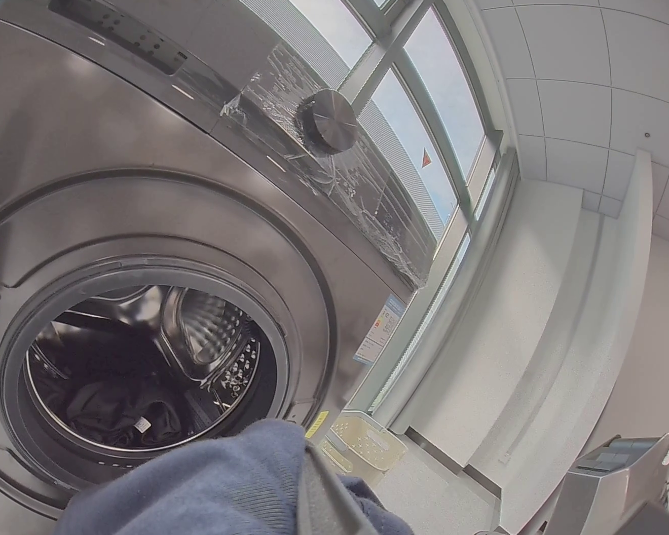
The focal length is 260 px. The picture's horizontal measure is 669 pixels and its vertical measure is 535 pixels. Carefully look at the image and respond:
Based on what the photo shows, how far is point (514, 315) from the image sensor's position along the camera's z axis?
199.0 centimetres

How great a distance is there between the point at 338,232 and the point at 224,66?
188 millimetres

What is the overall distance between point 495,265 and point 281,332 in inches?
96.46

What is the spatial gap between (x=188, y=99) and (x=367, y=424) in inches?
44.29

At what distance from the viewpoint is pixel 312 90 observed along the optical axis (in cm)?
22.2

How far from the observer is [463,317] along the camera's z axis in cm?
214.6

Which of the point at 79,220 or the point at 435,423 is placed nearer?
the point at 79,220

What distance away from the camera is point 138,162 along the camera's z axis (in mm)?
149

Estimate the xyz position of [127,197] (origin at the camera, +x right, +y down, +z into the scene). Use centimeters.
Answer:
(-14.7, -5.7, 15.4)

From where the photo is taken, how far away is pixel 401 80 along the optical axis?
1319mm

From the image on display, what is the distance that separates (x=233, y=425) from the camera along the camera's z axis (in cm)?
32.4

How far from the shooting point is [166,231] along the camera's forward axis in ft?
0.595

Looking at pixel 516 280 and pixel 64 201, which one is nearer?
pixel 64 201

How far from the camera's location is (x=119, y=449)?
233mm

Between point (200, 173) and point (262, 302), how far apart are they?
0.134 m

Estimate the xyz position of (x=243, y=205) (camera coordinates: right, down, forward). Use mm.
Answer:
(-77, -55, 216)

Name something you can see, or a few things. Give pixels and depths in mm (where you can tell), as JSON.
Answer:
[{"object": "drum", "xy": [137, 369], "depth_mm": 379}, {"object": "cloth", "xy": [198, 513]}]

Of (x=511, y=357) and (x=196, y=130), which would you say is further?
(x=511, y=357)
